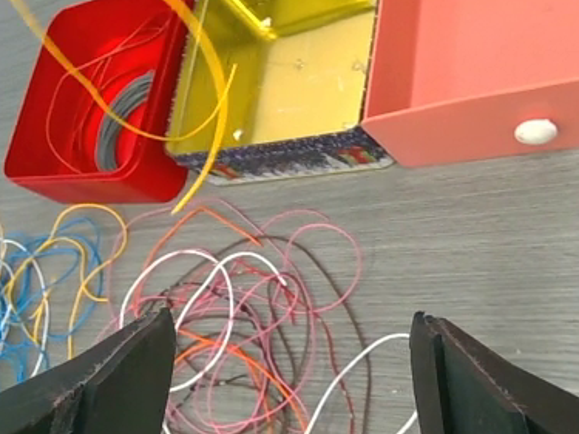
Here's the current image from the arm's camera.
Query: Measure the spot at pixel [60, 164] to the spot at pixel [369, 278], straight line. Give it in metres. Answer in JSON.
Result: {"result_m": 0.376}
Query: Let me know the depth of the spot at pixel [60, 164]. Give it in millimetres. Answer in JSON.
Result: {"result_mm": 620}
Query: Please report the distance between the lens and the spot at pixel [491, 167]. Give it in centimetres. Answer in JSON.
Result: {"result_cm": 37.0}
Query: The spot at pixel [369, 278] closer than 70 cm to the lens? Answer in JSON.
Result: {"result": true}
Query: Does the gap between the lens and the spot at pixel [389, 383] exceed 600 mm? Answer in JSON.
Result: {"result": false}
